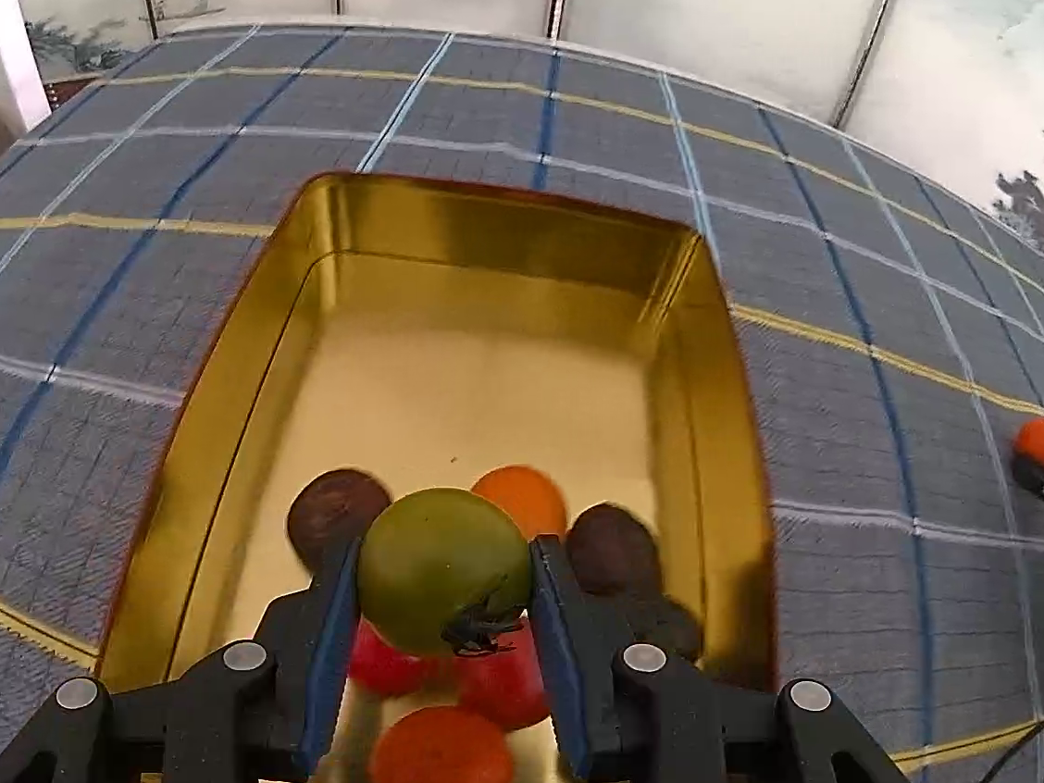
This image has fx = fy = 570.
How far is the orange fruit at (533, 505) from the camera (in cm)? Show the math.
Real size ≈ 2.9 cm
Edge pixels: (493, 470), (565, 532)
Size in pixels = √((565 - 493)² + (532 - 470)²) = 95 px
Depth = focal length × real size / size in pixels = 570 × 2.9 / 95 = 17.4 cm
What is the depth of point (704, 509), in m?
0.190
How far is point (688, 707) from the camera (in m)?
0.062
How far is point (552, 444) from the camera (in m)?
0.214
